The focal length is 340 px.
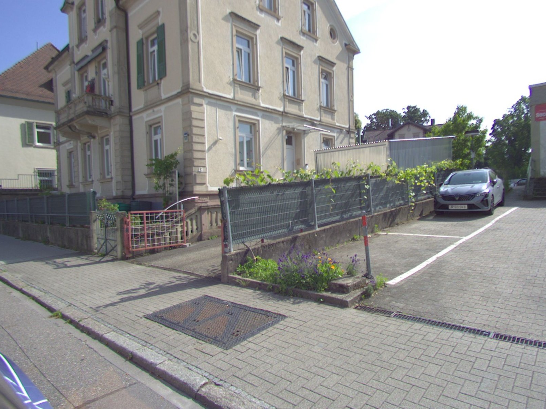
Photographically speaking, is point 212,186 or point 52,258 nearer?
point 52,258

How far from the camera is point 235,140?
1396cm

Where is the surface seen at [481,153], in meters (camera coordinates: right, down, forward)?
(9.59, -2.28, 15.38)

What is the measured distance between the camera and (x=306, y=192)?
7.52 meters

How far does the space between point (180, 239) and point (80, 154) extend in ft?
40.2

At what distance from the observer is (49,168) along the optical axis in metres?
27.0

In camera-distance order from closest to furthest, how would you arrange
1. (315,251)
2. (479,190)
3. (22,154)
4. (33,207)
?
1. (315,251)
2. (479,190)
3. (33,207)
4. (22,154)

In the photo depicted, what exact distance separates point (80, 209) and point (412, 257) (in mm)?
10015

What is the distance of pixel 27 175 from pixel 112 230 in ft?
68.6

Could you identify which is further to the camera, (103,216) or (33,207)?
(33,207)

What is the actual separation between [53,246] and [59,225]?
0.80 meters

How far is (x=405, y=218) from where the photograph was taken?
10.7 m

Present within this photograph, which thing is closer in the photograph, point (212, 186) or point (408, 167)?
point (408, 167)

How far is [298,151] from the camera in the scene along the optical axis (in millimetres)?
17310

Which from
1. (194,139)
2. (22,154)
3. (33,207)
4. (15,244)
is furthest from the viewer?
(22,154)

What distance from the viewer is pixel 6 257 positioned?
10.3 m

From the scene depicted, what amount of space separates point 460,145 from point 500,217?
6.74 meters

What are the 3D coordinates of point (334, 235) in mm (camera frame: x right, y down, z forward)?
(1440, 712, 7914)

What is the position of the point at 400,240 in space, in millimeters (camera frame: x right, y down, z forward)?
(2950, 800, 7798)

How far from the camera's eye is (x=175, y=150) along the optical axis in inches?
519

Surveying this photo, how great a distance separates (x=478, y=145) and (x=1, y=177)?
30.3 metres

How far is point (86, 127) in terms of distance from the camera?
16683 mm

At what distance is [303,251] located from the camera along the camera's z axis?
283 inches
